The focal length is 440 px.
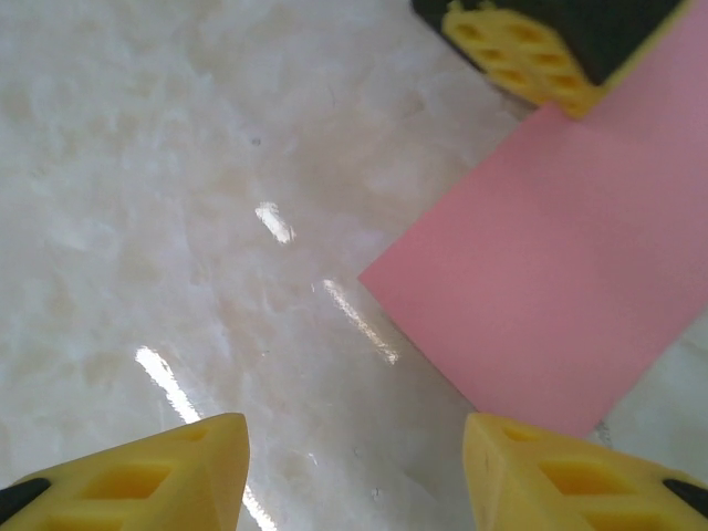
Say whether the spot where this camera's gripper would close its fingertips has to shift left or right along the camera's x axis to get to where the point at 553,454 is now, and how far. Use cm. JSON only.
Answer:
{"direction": "right", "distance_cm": 3.2}

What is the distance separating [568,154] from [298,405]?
12.7cm

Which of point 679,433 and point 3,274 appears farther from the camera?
point 3,274

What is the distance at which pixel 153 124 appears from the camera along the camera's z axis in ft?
0.659

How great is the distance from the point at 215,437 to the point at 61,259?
0.155 m

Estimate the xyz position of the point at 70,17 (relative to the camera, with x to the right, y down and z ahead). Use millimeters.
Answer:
(-147, -131, 223)

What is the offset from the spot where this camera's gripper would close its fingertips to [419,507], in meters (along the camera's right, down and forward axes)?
(0.022, 0.047, 0.056)

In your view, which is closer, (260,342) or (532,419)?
(532,419)

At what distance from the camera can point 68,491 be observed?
0.199 ft

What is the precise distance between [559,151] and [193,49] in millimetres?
175

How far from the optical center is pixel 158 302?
7.01 inches

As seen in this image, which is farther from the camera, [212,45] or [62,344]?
[212,45]

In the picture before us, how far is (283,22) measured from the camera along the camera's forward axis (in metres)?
0.207

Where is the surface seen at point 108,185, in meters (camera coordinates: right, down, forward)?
(-0.111, -0.038, 0.195)

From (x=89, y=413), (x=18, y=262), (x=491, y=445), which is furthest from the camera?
(x=18, y=262)

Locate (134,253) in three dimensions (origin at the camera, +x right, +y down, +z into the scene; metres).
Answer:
(-0.094, -0.007, 0.185)

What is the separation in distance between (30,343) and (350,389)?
0.136 m

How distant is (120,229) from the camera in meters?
0.189

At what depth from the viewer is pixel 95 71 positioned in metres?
0.213

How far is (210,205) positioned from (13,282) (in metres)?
0.093

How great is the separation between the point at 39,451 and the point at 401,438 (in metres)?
0.141

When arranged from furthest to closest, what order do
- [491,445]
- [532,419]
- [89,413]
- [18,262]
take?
1. [18,262]
2. [89,413]
3. [532,419]
4. [491,445]

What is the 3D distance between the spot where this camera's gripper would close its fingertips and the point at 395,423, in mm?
68

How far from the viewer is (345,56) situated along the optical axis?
0.652 ft

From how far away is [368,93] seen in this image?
0.632ft

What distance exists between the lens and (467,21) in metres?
0.111

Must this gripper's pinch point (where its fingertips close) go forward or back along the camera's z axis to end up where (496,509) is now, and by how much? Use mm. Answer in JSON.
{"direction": "back", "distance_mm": 19}
